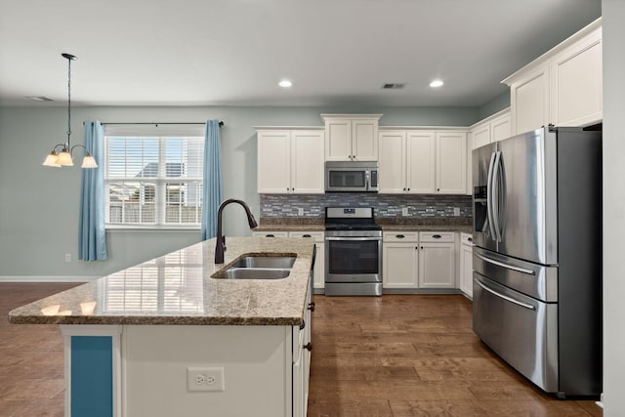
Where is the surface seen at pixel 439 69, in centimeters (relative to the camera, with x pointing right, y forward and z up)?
(137, 373, 149)

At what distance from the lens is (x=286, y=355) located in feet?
3.63

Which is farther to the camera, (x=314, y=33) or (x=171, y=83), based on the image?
(x=171, y=83)

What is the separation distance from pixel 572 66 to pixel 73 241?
245 inches

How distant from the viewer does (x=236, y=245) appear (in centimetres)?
269

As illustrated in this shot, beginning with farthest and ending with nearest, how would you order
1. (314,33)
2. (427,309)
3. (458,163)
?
(458,163)
(427,309)
(314,33)

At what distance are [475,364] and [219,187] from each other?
3.79 metres

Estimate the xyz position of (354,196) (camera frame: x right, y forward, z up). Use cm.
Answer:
(61, 511, 17)

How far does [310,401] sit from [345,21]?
109 inches

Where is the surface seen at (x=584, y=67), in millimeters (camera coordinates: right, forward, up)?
(1794, 2287, 928)

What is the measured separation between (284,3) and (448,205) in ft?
12.2

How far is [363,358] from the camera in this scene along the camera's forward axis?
270cm

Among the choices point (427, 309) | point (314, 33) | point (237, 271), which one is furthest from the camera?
point (427, 309)

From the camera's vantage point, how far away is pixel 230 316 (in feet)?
3.42

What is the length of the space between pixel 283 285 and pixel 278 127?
362 centimetres

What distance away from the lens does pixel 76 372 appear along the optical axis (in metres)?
1.11

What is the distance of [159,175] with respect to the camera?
17.1 ft

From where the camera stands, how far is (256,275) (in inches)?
78.5

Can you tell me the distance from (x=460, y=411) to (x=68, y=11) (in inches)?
153

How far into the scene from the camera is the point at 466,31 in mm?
2910

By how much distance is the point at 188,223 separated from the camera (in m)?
5.22

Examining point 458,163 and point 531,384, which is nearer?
point 531,384

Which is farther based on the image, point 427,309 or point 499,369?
point 427,309
